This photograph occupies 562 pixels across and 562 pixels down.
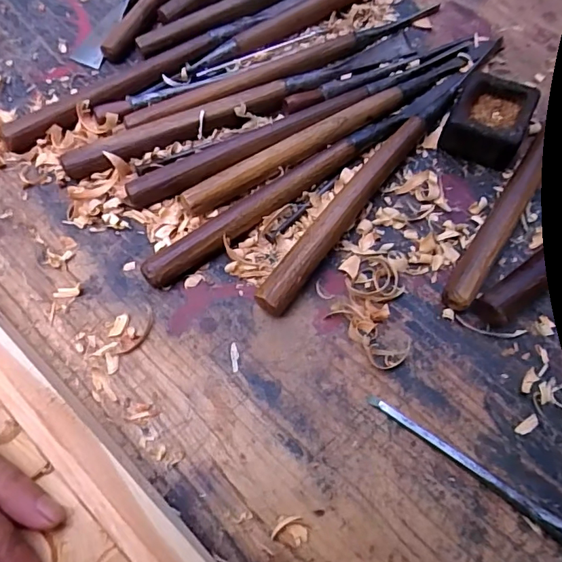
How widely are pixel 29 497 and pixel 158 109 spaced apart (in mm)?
240

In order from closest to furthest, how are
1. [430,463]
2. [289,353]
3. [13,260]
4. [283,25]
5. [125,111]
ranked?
[430,463] < [289,353] < [13,260] < [125,111] < [283,25]

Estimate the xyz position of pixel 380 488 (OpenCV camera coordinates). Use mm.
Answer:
(48, 101, 238)

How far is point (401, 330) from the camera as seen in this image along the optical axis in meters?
0.271

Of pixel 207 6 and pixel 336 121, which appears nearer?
pixel 336 121

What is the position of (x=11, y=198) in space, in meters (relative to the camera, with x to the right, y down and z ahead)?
(-0.174, -0.053, 0.314)

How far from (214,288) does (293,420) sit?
0.088 metres

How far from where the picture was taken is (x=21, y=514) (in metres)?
0.202

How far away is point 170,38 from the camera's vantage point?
1.154 feet

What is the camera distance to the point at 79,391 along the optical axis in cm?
26.3

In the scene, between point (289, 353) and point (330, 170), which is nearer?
point (289, 353)

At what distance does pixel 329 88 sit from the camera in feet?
1.086

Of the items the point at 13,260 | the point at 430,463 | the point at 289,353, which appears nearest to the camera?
the point at 430,463

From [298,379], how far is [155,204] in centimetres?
14.0

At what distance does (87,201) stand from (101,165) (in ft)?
0.082

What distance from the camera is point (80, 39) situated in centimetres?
37.3

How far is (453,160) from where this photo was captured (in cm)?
31.6

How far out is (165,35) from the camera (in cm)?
35.2

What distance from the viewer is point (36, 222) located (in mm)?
306

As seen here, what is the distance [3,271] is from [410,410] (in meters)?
0.248

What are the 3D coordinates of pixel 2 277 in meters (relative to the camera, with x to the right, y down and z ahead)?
(-0.166, -0.002, 0.291)

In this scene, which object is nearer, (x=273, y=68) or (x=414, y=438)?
(x=414, y=438)

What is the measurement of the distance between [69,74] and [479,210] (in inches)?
11.97
